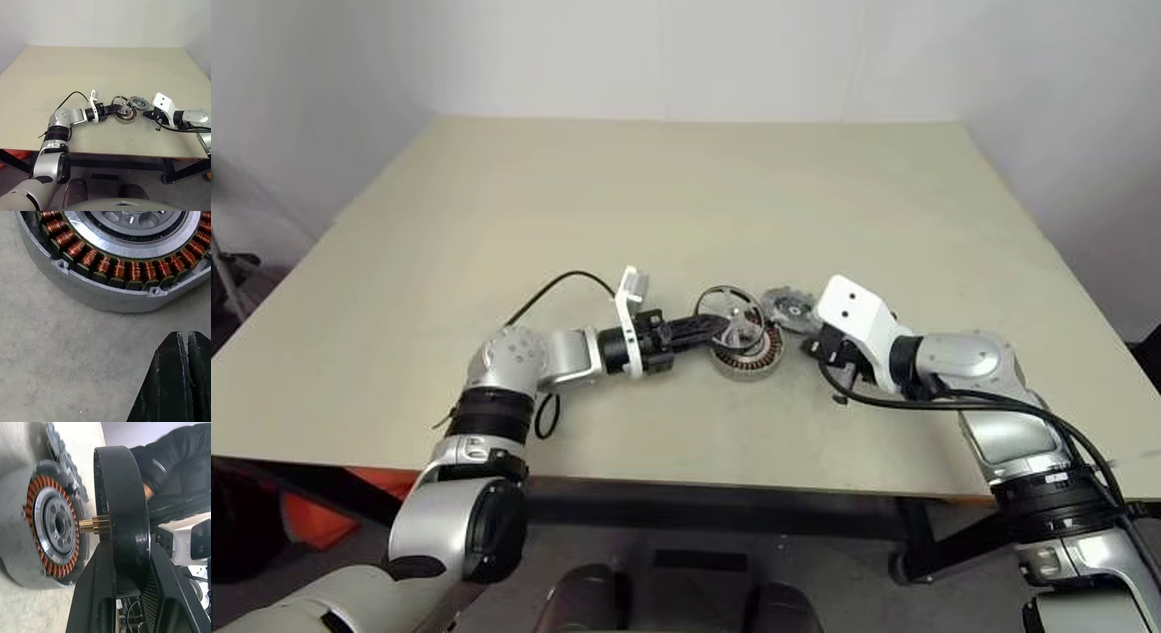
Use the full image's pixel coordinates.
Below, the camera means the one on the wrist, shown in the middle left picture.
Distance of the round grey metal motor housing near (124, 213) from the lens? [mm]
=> 108 millimetres
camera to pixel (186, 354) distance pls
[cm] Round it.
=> 9 centimetres
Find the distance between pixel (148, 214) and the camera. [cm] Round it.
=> 11 centimetres
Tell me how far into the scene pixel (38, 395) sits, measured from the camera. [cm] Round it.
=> 10 centimetres
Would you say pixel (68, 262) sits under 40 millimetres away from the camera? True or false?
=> false
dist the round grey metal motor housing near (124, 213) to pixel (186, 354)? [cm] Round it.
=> 5 centimetres
